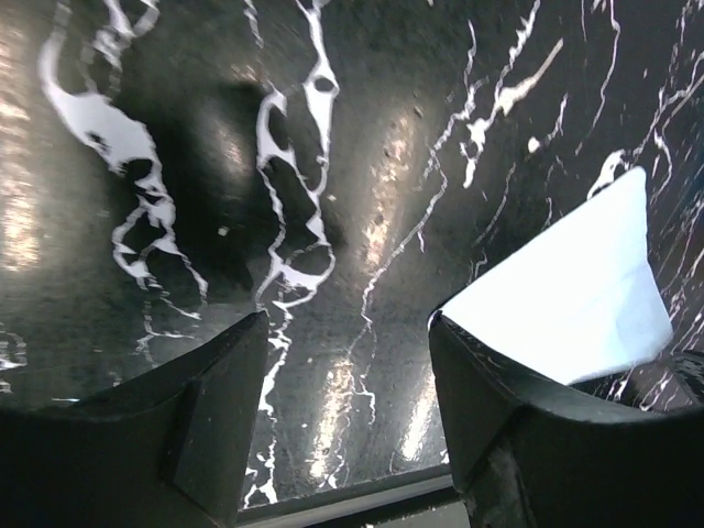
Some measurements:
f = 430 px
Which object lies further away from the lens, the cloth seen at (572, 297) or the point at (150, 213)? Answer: The cloth seen at (572, 297) lies farther out.
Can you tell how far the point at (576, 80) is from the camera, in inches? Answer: It's 6.9 in away.
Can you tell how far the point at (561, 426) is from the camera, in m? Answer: Roughly 0.057 m.
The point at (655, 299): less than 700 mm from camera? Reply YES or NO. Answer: YES
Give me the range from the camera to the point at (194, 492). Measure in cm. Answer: Maybe 8.2 cm.
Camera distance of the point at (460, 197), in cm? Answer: I'd estimate 17.7 cm.
